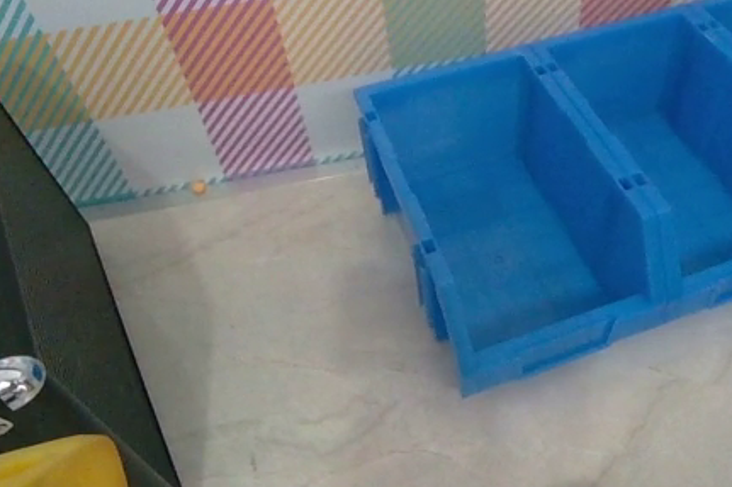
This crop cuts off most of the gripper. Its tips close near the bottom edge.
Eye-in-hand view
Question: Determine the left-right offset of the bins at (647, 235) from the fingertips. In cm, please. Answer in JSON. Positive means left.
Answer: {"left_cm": -13.1}

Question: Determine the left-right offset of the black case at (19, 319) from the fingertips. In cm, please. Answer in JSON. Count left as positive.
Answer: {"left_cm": 18.8}

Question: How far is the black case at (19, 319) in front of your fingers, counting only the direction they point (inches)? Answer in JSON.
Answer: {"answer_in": 6.7}

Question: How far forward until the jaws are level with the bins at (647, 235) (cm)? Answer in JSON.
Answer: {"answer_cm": 32.4}

